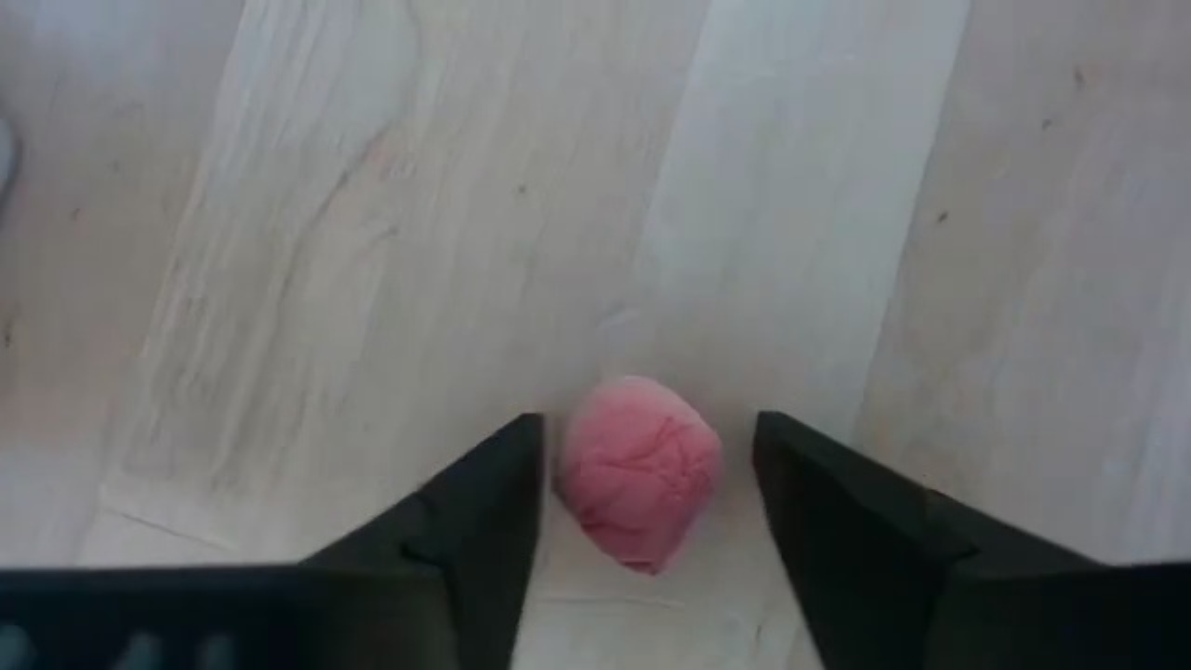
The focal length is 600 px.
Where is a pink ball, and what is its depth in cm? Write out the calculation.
Position in the image: (639, 466)
Opposite edges: (590, 536), (678, 398)
Span in pixels = sqrt((678 - 590)^2 + (536 - 398)^2) = 164 px
Actual span: about 2.4 cm
Depth = focal length * actual span / span in pixels = 600 * 2.4 / 164 = 8.8 cm
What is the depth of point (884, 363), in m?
0.10
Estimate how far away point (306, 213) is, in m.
0.12
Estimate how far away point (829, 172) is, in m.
0.10
